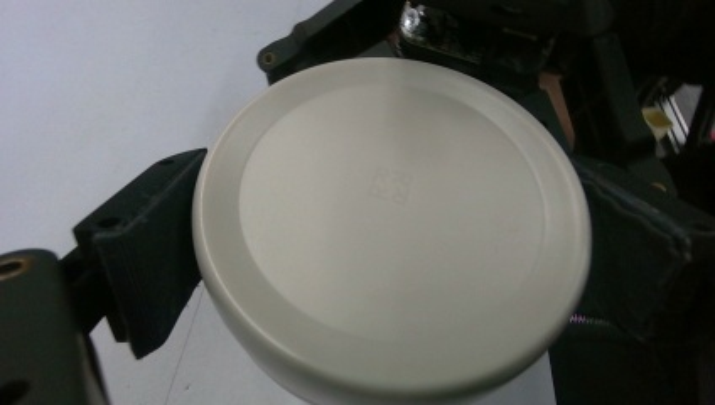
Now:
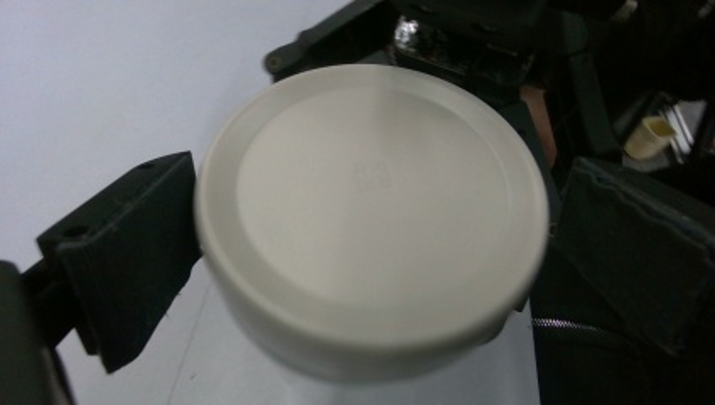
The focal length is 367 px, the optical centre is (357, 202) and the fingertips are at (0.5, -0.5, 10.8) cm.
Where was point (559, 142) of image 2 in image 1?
[578, 130]
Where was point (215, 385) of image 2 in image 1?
[211, 395]
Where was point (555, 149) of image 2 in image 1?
[574, 137]
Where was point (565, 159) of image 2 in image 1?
[586, 147]
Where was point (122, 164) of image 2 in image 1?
[112, 167]
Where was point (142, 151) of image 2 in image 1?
[133, 153]
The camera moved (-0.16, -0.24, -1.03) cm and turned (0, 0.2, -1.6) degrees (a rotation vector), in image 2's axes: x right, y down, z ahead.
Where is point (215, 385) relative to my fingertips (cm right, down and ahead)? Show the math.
Same point in image 1: (211, 395)
Lens distortion: small
With the camera's turn undone = (211, 395) rotated by (0, -0.2, 1.6) degrees = (204, 391)
Parallax in x = 204 − 215 = -11 px
Pixels from centre = 204 − 357 = -153 px
Depth = (focal length × move right − pixels from centre × move ahead) / parallax = (367 × (-0.16) − (-153) × (-1.03)) / (-11) = (-58.72 − 157.59) / (-11) = -216.31 / (-11) = 19.7 cm
Right of the camera = (x − centre x) × depth / focal length = (215 − 357) × 19.7 / 367 = -7.6 cm
Down from the camera = (y − centre y) × depth / focal length = (385 − 202) × 19.7 / 367 = 9.8 cm
From the fingertips = (right, down, depth) − fingertips = (-7.6, 9.8, 19.7) − (0.5, -0.5, 10.8) = (-8.1, 10.3, 8.9) cm
Is that point where the fingertips would close? no
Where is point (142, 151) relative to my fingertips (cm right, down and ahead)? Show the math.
Same point in image 1: (133, 153)
Lens distortion: small
With the camera's turn undone = (133, 153) rotated by (0, -0.2, 1.6) degrees = (133, 147)
Parallax in x = 133 − 142 = -9 px, too small to triangulate
Estimated depth ≈ 27.8 cm
Right of the camera ≈ -16.4 cm
Down from the camera ≈ -4.0 cm
From the fingertips = (right, down, depth) − fingertips = (-16.4, -4.0, 27.8) − (0.5, -0.5, 10.8) = (-16.9, -3.5, 17.0) cm
Is that point where the fingertips would close? no
